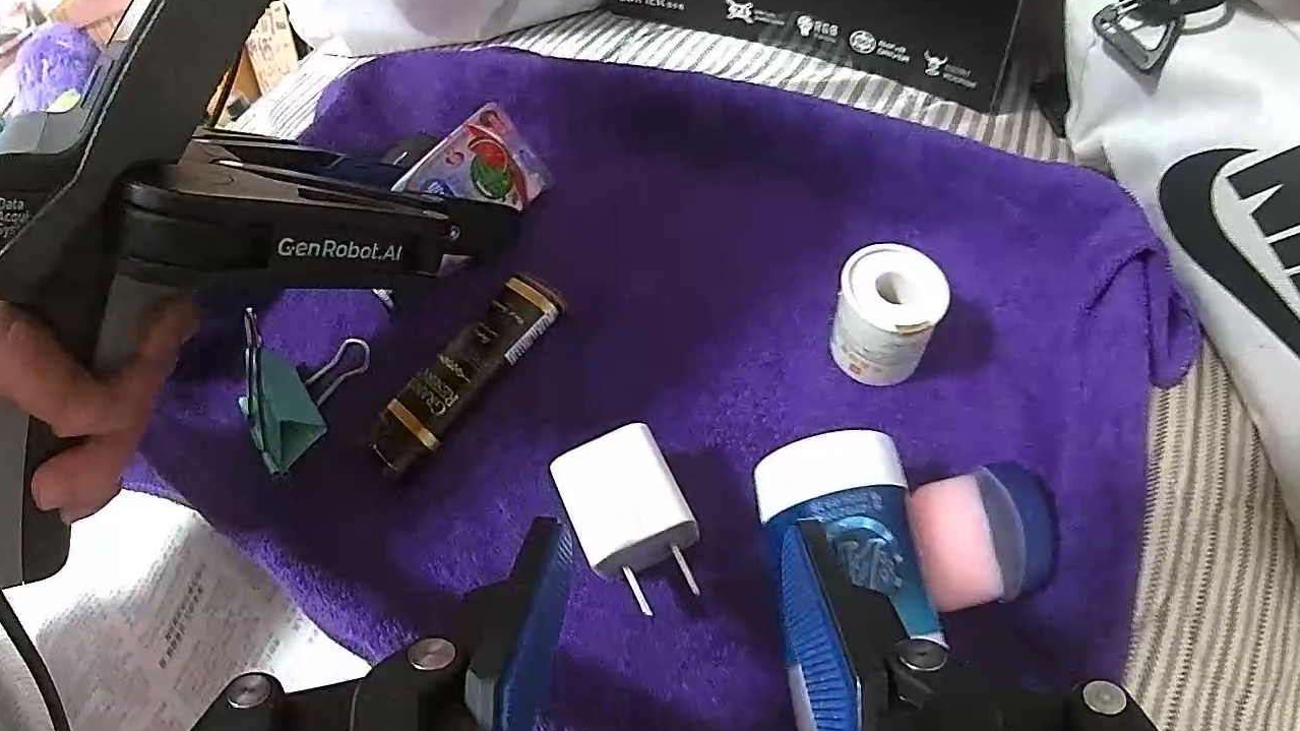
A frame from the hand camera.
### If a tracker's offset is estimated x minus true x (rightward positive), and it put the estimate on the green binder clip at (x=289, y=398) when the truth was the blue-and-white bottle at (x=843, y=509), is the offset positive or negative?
Negative.

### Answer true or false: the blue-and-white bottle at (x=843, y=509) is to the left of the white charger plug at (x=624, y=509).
False.

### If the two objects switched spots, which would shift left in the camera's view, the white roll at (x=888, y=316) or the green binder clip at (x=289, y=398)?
The white roll.

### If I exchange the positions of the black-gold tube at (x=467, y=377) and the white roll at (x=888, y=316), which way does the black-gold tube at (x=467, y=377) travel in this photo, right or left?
Right.

